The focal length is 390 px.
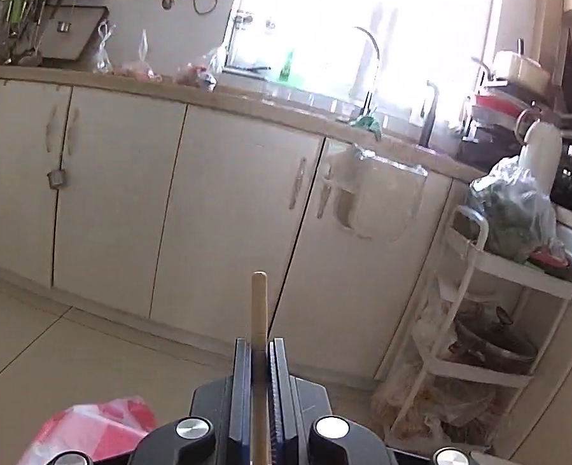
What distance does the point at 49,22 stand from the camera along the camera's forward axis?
1253mm

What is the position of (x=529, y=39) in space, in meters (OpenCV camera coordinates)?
(1.089, -0.856, 1.329)

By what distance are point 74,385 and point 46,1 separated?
1.54 meters

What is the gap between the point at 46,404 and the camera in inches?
30.61

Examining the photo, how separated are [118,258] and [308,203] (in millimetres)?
587

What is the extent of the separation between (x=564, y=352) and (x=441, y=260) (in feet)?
1.42

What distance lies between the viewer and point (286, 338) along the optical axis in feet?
3.75

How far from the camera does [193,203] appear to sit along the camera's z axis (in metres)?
1.04

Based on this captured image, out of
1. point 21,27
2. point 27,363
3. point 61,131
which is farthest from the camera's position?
point 21,27

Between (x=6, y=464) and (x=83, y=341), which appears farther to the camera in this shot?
(x=83, y=341)

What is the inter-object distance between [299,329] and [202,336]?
12.06 inches

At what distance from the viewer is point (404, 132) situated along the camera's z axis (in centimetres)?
148.9

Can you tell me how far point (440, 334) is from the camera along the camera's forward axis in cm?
86.1

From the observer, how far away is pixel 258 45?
4.848ft

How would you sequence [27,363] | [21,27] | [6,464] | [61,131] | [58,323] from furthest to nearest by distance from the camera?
[21,27] > [58,323] > [61,131] > [27,363] > [6,464]

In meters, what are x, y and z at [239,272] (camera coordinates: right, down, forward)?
(-0.130, 0.112, 1.093)

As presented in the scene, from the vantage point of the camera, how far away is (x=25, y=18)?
1219 millimetres

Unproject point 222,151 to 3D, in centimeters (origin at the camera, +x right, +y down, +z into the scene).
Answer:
(-16.4, -21.3, 100.5)

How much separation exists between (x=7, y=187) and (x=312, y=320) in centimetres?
106.9

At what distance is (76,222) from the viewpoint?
1072 mm

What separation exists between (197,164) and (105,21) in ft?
3.02

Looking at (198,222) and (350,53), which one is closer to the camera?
(198,222)

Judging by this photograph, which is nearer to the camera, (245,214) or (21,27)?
(245,214)
